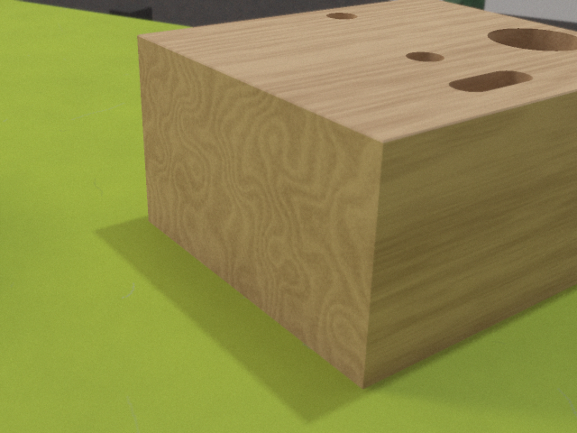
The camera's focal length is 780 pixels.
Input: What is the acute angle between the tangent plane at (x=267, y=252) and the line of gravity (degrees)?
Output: 0
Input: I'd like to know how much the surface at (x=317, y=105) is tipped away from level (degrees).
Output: 0
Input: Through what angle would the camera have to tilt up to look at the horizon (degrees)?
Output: 26
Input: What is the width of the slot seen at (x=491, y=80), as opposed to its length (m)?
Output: 0.013
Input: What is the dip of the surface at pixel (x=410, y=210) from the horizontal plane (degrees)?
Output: 90
